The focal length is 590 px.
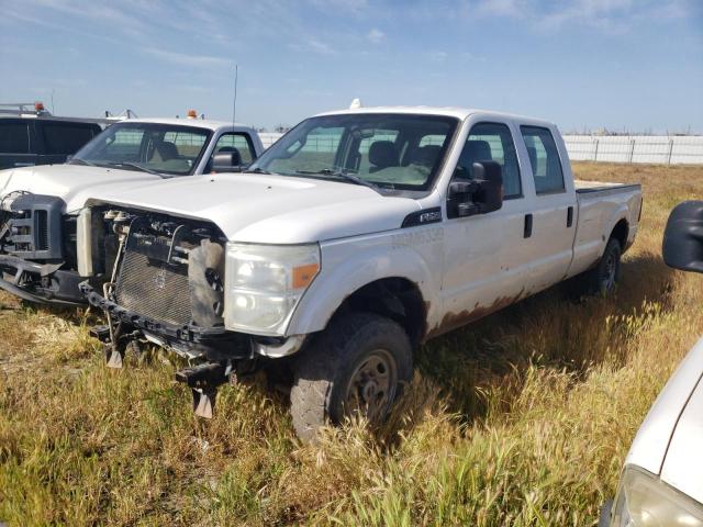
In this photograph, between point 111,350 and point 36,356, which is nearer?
point 111,350

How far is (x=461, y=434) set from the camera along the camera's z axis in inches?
135

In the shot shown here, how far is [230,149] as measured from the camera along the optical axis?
6148mm

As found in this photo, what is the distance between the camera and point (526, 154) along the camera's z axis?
15.2 feet

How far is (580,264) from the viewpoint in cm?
555

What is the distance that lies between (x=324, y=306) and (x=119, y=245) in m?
1.56

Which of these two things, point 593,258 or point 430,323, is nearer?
point 430,323

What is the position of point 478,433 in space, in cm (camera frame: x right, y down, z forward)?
(62, 83, 289)

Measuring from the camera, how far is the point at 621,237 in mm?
6578

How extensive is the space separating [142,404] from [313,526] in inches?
58.6

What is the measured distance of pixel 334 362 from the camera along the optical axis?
2.99 meters

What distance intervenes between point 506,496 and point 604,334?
2.61m

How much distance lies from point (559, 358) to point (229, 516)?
2.89m

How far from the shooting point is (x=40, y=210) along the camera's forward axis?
14.8 ft

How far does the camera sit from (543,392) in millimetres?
3666

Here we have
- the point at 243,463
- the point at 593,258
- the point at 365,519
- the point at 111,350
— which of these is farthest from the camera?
the point at 593,258

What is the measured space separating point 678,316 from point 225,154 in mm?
4194

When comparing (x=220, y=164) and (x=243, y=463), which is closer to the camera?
(x=243, y=463)

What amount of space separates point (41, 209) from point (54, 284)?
0.61 m

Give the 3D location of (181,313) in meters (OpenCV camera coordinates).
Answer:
(-0.90, 0.26, 3.14)

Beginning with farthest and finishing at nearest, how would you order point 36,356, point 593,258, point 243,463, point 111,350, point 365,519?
point 593,258
point 36,356
point 111,350
point 243,463
point 365,519

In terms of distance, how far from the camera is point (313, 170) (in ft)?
13.6

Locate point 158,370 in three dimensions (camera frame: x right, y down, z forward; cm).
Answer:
(-125, 70, 386)
